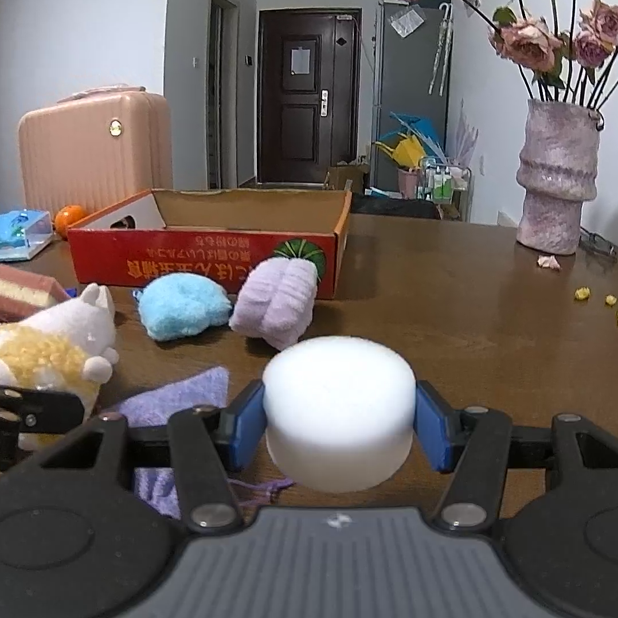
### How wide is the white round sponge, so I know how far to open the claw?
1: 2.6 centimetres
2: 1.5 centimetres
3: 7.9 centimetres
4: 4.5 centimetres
4

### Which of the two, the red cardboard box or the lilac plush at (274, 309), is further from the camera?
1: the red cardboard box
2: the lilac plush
1

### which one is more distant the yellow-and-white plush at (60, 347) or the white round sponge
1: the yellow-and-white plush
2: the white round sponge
1

